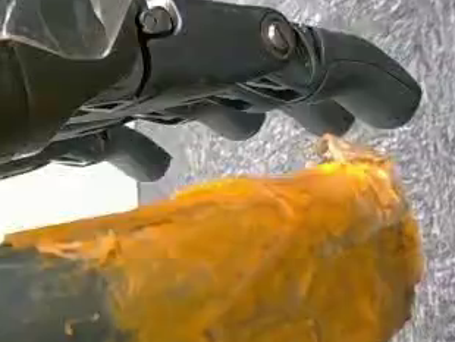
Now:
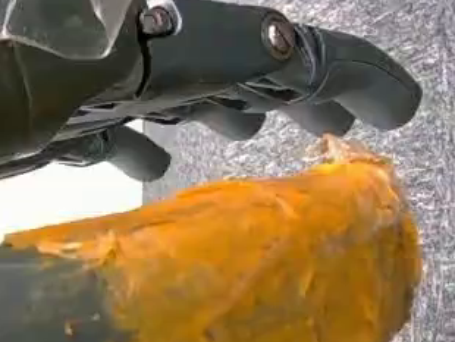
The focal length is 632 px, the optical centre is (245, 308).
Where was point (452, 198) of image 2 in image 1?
[441, 206]
